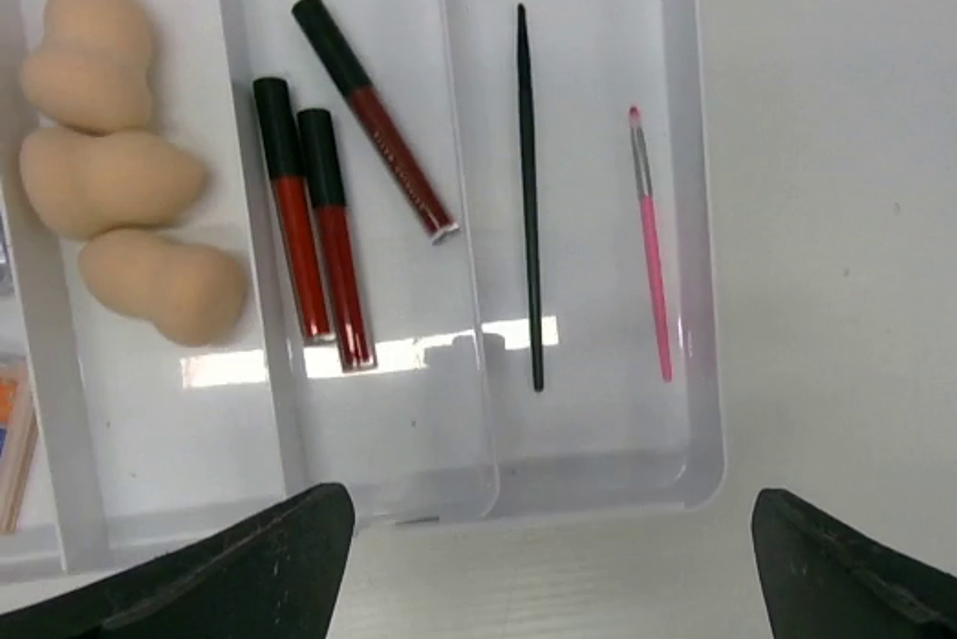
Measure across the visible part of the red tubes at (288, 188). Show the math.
Actual size ≈ 10.0 cm
Edges: (269, 78), (315, 341)
Apparent size = √((315 − 269)² + (341 − 78)²) = 267 px
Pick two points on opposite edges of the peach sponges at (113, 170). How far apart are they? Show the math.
Actual size ≈ 3.3 cm
Edges: (111, 227), (116, 132)
Apparent size = √((116 − 111)² + (227 − 132)²) = 95 px
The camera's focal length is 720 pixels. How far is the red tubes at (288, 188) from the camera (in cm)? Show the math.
Depth = focal length × actual size / apparent size = 720 × 10.0 / 267 = 27.0 cm
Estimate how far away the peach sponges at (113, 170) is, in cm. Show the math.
Depth = focal length × actual size / apparent size = 720 × 3.3 / 95 = 25.0 cm
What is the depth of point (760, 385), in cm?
32.6
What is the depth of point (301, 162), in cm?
27.6
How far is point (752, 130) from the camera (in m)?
0.316
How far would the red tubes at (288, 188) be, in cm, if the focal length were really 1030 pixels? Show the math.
Depth = focal length × actual size / apparent size = 1030 × 10.0 / 267 = 38.6 cm
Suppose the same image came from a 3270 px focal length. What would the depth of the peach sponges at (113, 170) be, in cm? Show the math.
Depth = focal length × actual size / apparent size = 3270 × 3.3 / 95 = 113.6 cm
